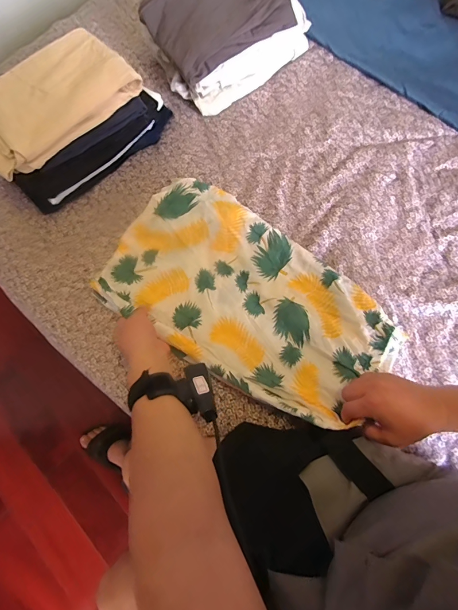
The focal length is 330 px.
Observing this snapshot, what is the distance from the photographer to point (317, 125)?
2.174 feet

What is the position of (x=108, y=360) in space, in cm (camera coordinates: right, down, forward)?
(-20.5, 9.4, 56.6)

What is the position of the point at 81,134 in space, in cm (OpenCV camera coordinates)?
(-24.4, -28.2, 55.0)

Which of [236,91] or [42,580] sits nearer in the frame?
[236,91]

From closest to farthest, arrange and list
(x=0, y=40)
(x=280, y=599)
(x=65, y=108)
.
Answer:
(x=280, y=599) → (x=65, y=108) → (x=0, y=40)

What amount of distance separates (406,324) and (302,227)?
0.802 ft

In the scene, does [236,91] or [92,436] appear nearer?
[236,91]

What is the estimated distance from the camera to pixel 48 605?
0.911m

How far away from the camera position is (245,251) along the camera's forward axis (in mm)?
582

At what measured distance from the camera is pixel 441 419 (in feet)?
1.281

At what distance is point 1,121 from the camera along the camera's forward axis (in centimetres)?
51.7

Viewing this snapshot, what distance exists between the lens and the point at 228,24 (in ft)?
1.925

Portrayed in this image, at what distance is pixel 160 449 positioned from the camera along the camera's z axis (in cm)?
31.0

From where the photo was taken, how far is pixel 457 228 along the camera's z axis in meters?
0.609

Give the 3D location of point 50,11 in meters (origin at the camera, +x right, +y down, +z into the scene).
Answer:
(-0.580, -0.957, 1.083)

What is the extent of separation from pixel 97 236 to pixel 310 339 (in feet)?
1.372

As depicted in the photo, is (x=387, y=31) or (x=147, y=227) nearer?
(x=147, y=227)

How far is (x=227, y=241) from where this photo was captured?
1.914ft

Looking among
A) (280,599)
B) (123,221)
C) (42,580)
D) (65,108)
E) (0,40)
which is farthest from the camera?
(0,40)

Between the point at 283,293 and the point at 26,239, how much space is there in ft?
1.561

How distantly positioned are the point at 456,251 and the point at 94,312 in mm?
650

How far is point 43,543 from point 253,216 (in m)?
1.092

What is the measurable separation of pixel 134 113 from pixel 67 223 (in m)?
0.232
